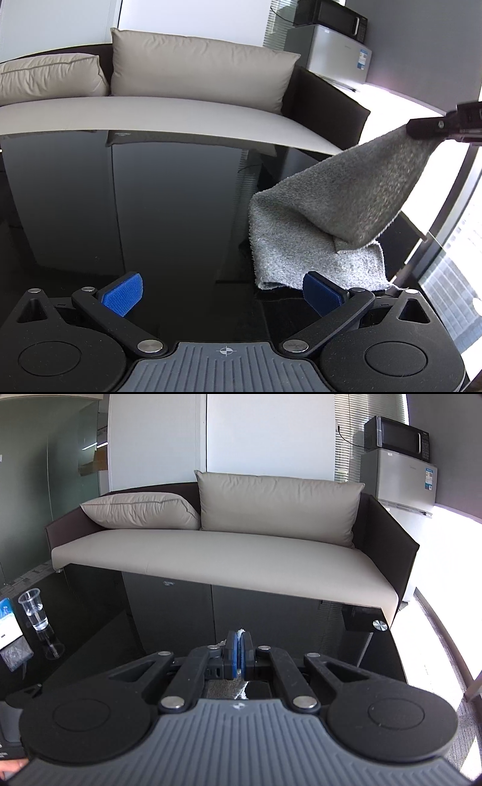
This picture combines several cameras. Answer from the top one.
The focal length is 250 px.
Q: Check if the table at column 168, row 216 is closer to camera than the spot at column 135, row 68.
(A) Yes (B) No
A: (A)
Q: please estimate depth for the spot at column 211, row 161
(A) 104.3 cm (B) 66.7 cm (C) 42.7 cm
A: (C)
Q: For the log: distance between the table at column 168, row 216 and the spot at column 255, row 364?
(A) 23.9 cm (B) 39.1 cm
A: (A)
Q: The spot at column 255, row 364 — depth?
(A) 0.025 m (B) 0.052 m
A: (B)
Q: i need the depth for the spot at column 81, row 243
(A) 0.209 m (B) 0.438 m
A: (A)
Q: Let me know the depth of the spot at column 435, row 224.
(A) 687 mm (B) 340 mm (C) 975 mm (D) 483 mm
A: (C)
